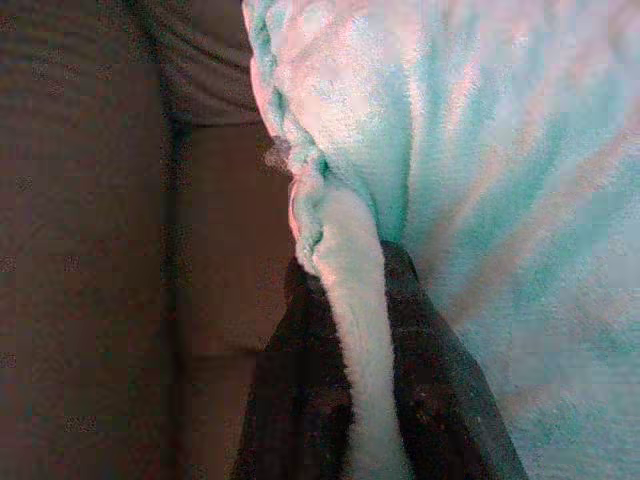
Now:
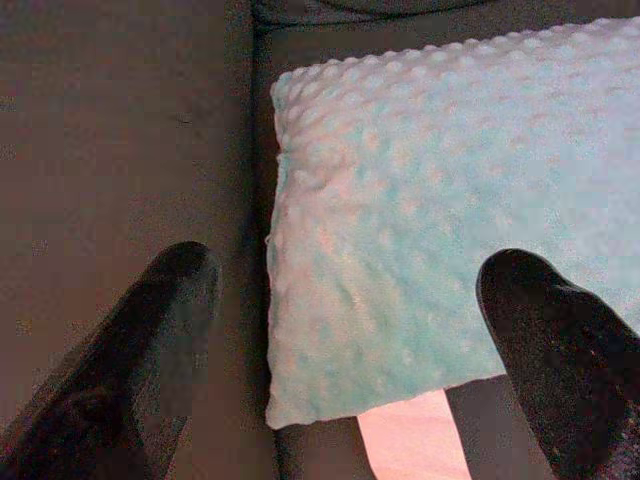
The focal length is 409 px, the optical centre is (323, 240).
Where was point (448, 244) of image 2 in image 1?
hidden
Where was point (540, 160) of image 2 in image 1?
hidden
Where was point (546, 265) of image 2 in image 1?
on the gripper
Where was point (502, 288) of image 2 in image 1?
on the gripper
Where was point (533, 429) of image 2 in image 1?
on the gripper
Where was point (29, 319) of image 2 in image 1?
out of view
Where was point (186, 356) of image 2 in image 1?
on the gripper
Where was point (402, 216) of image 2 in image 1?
hidden
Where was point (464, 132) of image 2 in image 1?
hidden
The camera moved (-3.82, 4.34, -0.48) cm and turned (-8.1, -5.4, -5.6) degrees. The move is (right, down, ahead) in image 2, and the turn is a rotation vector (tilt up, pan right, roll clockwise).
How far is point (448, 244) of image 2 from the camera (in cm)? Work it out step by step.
Match in image 1: hidden, so can't triangulate
Estimated depth: about 21.0 cm
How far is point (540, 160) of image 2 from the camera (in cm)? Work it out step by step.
Match in image 1: hidden, so can't triangulate
Estimated depth: about 21.2 cm
